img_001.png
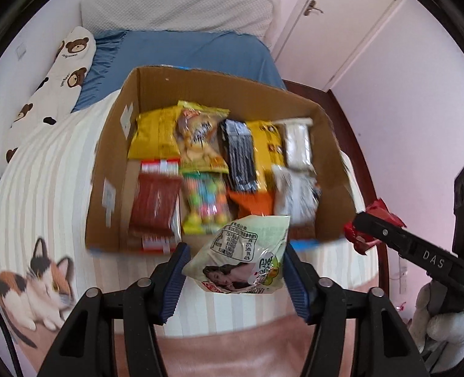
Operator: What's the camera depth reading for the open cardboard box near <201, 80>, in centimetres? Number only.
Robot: 23.9
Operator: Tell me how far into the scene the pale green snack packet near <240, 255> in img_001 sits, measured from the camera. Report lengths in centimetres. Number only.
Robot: 9.6
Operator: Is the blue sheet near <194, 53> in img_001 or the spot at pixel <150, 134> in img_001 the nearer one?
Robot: spot at pixel <150, 134> in img_001
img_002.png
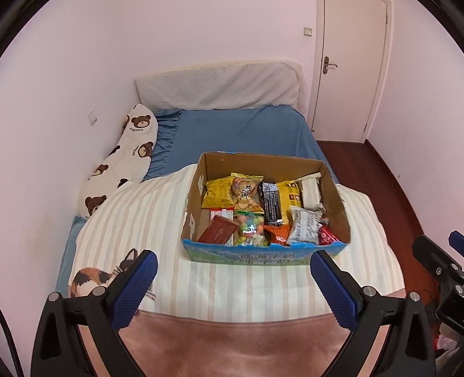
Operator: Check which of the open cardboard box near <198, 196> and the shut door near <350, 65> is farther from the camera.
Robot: shut door
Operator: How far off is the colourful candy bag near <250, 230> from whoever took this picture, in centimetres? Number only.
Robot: 38.2
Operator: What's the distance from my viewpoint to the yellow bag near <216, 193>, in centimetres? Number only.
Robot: 44.1
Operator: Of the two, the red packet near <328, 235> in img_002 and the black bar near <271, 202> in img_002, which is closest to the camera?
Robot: red packet
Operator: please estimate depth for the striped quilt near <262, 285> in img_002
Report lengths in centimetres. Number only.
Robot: 36.2
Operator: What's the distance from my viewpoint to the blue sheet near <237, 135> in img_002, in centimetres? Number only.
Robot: 126.2
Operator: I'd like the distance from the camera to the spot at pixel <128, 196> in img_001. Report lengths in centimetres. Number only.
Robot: 23.1
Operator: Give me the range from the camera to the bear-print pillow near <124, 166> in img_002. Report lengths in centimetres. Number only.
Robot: 101.3
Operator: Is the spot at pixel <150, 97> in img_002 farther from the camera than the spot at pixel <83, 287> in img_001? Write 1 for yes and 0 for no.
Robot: 1
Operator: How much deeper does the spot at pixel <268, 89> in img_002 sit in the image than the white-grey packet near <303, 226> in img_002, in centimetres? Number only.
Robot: 113.3
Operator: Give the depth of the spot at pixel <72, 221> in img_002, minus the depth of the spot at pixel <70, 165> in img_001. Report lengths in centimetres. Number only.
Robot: 52.2
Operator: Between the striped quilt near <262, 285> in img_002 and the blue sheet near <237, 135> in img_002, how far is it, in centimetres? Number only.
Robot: 106.8
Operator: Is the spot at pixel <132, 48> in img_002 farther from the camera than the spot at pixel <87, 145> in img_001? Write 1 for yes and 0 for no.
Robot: 1
